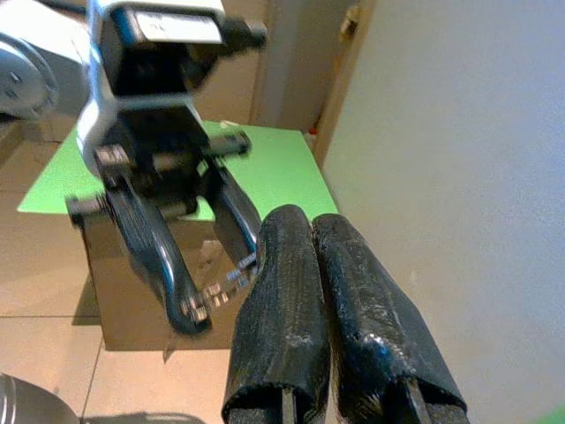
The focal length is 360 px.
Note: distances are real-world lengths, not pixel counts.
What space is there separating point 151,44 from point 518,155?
352mm

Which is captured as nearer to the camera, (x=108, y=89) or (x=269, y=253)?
(x=269, y=253)

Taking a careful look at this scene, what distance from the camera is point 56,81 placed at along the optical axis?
20.7cm

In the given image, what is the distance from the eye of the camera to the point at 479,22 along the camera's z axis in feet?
1.345

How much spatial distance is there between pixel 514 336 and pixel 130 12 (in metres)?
0.387

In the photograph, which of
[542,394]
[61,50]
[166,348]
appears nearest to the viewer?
[61,50]

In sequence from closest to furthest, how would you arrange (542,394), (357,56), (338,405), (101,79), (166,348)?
(338,405), (101,79), (542,394), (357,56), (166,348)

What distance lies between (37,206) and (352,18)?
0.911 metres

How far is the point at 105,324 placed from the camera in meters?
0.839

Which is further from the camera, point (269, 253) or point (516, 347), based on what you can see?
point (516, 347)

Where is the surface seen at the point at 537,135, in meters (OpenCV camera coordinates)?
(0.236, -0.067, 0.324)

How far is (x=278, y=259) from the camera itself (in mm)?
70

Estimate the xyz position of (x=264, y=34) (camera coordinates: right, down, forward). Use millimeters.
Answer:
(-9, -82, 166)

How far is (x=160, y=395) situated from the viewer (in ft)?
2.771

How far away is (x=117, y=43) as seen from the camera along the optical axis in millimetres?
128

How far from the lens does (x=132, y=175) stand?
0.532ft

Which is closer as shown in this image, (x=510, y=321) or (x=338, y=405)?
(x=338, y=405)

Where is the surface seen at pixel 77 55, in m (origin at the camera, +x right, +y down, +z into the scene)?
(-0.117, -0.087, 0.200)

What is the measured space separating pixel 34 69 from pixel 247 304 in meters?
0.213

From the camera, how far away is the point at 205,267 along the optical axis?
754mm

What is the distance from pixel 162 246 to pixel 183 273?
0.014 metres

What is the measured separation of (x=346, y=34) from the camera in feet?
3.389

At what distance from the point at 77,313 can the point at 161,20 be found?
1.016 m
